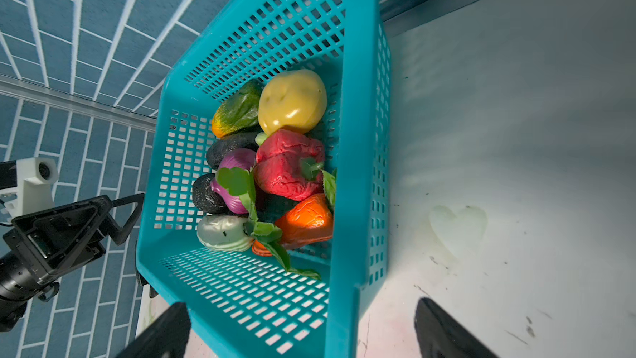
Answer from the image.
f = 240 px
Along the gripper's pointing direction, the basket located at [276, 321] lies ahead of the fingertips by 3.9 cm.
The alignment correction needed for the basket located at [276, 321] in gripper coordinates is 1.3 cm to the left and 6.3 cm down.
